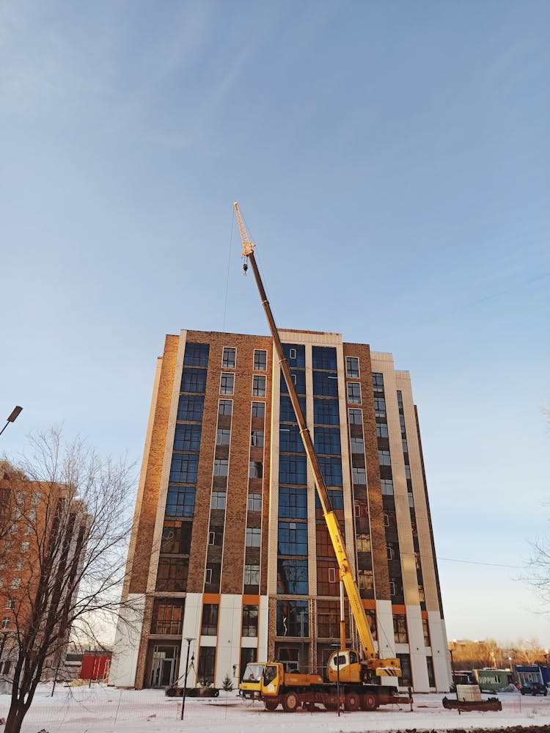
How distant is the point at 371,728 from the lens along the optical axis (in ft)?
69.4

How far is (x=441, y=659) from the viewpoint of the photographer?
5012 centimetres

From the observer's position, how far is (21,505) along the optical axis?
1727cm

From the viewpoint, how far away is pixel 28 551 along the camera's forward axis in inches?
667

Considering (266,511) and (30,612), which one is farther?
(266,511)

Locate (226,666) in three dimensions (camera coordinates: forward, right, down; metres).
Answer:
(45.78, -4.46, 27.41)

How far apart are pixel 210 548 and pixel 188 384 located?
18881 mm

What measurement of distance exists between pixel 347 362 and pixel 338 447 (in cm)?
1186

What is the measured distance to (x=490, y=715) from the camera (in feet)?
91.7

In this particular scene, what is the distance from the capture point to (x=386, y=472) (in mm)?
58531

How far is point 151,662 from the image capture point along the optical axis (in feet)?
155

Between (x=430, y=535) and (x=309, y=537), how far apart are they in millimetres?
19670

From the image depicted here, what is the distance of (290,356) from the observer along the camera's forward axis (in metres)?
62.2

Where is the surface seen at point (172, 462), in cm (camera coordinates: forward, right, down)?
(5494, -1122, 1053)

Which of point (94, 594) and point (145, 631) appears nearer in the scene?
point (94, 594)

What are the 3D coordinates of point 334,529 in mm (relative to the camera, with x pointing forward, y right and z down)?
(33906, 3995, 11018)

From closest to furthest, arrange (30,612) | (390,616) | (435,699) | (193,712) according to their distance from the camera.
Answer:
1. (30,612)
2. (193,712)
3. (435,699)
4. (390,616)

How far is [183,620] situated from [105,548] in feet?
116

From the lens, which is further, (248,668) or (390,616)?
(390,616)

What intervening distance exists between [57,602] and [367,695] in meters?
22.2

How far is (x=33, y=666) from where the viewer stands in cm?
1562

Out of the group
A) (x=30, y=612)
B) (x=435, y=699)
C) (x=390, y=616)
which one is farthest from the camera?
(x=390, y=616)

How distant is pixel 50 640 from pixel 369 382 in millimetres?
51006
